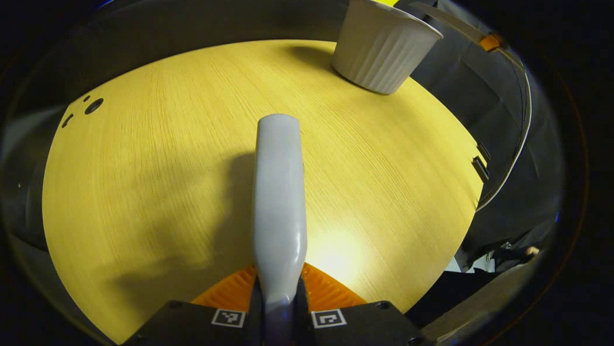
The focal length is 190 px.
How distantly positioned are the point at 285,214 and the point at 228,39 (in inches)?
18.82

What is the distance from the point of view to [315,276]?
0.360 ft

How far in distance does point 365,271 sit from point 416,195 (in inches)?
5.73

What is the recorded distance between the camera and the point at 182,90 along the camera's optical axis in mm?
219

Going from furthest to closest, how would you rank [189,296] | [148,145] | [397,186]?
1. [397,186]
2. [148,145]
3. [189,296]

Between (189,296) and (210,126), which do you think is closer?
(189,296)

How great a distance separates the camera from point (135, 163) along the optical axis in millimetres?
150

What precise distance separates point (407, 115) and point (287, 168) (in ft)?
1.12

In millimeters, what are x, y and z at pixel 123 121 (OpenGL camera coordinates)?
(-264, 90, -166)

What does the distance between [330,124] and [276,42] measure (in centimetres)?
34.5

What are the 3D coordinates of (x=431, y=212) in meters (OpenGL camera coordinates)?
(0.195, -0.066, -0.239)

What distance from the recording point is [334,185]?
0.21 m

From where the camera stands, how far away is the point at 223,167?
18.2cm

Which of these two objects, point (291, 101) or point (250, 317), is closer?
point (250, 317)

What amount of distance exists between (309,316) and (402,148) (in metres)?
0.29

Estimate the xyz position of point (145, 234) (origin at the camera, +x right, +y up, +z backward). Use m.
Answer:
(-0.156, -0.069, -0.125)

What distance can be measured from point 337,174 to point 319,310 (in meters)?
0.17

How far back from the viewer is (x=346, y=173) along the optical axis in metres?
0.23

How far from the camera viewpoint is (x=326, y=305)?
77 mm

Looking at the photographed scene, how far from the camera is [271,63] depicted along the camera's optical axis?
306 millimetres

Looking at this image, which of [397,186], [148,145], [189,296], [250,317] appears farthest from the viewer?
[397,186]

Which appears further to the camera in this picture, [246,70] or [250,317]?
[246,70]

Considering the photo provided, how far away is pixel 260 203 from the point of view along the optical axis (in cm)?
11.0
